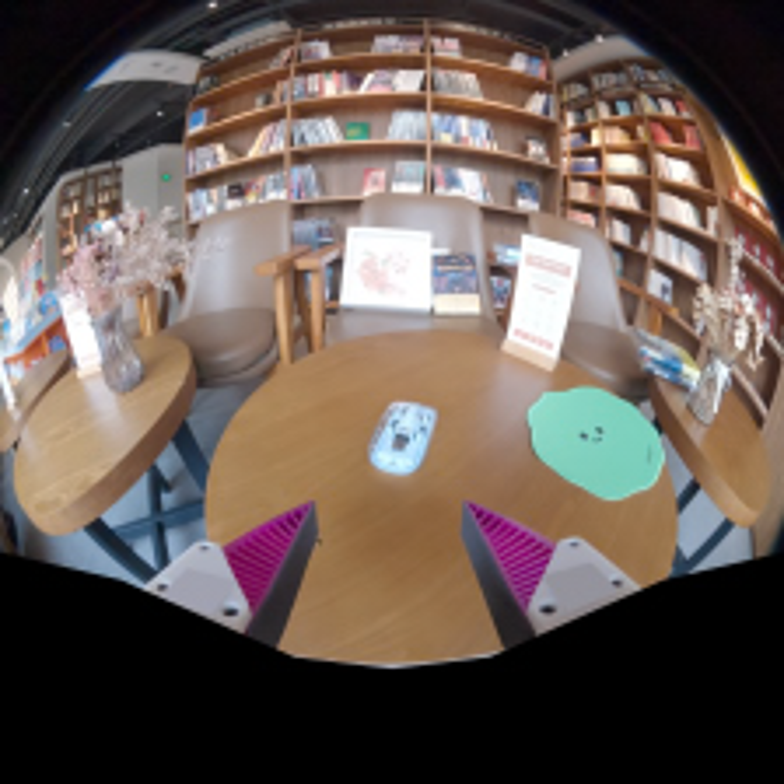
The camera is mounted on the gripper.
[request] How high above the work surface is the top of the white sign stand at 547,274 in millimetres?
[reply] 204 millimetres
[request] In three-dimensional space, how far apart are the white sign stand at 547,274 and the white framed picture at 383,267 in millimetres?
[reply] 645 millimetres
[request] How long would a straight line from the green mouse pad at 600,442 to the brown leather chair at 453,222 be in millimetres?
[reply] 931 millimetres
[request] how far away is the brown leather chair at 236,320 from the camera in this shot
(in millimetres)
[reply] 917 millimetres
